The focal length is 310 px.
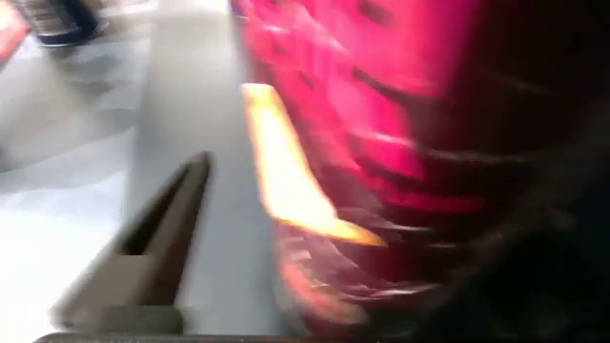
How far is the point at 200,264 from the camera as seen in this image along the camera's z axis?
0.513ft

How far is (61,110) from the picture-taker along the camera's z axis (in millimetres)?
251

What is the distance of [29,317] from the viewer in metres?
0.143

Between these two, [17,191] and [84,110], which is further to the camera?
[84,110]

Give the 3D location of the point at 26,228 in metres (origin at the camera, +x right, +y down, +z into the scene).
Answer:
(-0.161, 0.033, 0.180)

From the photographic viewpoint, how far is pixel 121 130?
23.0 centimetres

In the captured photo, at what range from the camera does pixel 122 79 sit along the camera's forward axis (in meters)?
0.273

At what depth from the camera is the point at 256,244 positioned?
16.1 centimetres

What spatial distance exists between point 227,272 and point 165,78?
0.631ft

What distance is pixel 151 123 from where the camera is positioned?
0.761ft

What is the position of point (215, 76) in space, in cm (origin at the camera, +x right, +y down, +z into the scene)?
(-7.4, -8.0, 26.4)

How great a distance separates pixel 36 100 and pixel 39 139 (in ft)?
0.183

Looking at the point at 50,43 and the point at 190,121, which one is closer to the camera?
the point at 190,121

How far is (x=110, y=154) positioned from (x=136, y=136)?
0.021 meters

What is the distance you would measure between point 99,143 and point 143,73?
0.279ft

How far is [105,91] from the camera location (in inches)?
10.36

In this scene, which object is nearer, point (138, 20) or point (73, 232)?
point (73, 232)

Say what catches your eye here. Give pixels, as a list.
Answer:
- can (382, 143)
